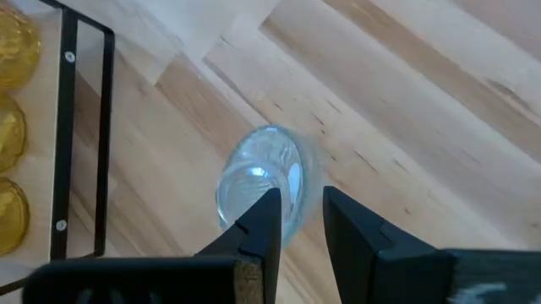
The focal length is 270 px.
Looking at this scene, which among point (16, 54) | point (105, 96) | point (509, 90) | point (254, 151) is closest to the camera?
point (254, 151)

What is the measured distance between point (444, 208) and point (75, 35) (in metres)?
0.295

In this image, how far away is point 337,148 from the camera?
0.191 m

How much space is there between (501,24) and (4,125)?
1.140 feet

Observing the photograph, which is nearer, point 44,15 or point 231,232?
point 231,232

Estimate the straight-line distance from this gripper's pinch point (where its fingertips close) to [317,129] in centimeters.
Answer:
9.5

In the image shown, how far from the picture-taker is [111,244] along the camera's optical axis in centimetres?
24.5

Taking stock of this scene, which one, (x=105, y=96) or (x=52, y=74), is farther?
(x=105, y=96)

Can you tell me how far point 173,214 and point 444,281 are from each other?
220 millimetres

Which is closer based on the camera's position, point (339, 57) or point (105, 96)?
point (339, 57)

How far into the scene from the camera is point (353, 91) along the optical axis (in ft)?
0.618

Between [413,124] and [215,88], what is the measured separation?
0.147m

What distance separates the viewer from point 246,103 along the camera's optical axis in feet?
0.690

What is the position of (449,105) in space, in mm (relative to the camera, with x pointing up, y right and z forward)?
(30, 110, 172)

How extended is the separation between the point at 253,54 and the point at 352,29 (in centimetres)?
7.4

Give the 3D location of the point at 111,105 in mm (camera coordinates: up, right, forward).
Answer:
(42, -149, 247)

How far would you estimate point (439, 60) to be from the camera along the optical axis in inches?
6.84

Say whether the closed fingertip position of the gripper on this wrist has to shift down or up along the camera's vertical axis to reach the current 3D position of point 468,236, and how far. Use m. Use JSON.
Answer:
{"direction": "down", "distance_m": 0.034}

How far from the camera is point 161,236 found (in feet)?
0.756

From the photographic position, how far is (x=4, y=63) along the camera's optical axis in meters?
0.194

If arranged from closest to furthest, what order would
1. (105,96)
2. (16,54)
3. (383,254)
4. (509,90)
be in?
1. (383,254)
2. (509,90)
3. (16,54)
4. (105,96)

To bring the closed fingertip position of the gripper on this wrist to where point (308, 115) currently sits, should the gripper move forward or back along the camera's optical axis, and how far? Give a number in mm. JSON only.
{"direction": "forward", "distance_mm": 88}

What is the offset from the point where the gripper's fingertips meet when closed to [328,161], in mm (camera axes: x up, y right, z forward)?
(12, 26, 84)

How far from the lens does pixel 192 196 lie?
22.3 centimetres

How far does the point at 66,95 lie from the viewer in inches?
8.24

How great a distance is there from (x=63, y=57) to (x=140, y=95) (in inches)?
2.30

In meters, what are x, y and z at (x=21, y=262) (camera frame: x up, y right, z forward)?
(-0.085, -0.196, 0.210)
